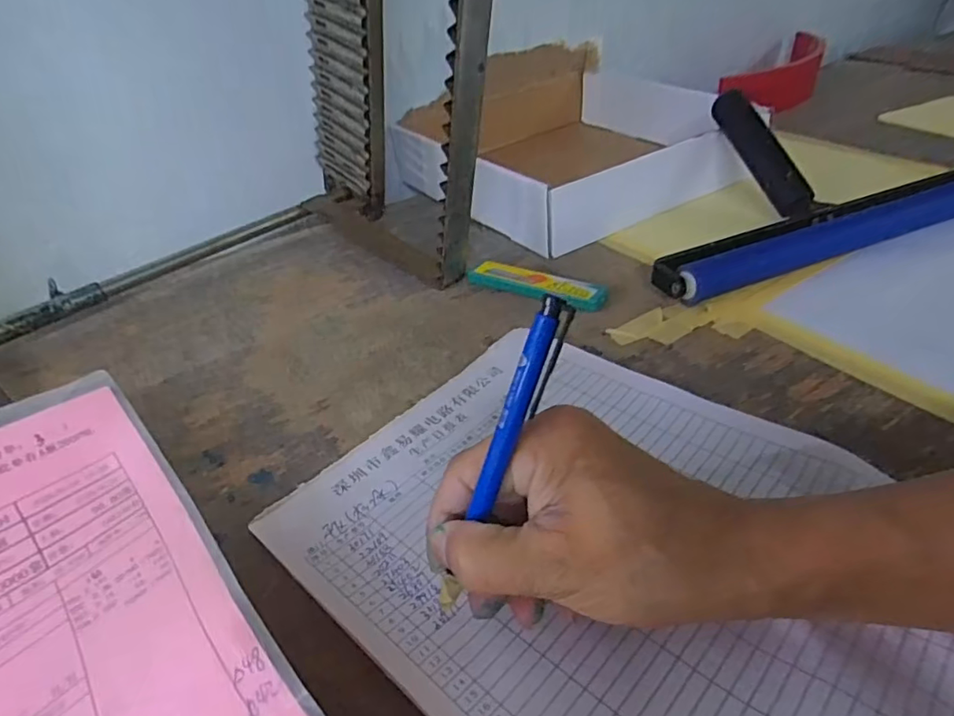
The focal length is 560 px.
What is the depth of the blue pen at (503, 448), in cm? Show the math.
Edges: (561, 297), (444, 605)
Actual size parallel to the image plane ≈ 12.3 cm
Size in pixels = sqrt((561 - 444)^2 + (605 - 297)^2) = 329 px
Depth = focal length * actual size / size in pixels = 560 * 12.3 / 329 = 20.9 cm
